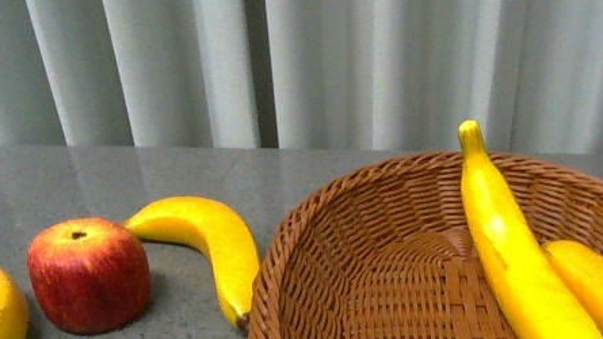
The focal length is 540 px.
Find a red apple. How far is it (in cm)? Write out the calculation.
Pixel: (90, 274)
Edge pixels: (78, 219), (101, 332)
Apparent size = √((101 - 78)² + (332 - 219)²) = 115 px
True size ≈ 7.4 cm
Depth = focal length × true size / apparent size = 540 × 7.4 / 115 = 34.7 cm
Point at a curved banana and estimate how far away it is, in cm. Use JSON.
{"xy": [203, 224], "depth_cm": 40.7}
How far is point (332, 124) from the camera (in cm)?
66.9
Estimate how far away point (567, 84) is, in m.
0.636
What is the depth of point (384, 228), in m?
0.421
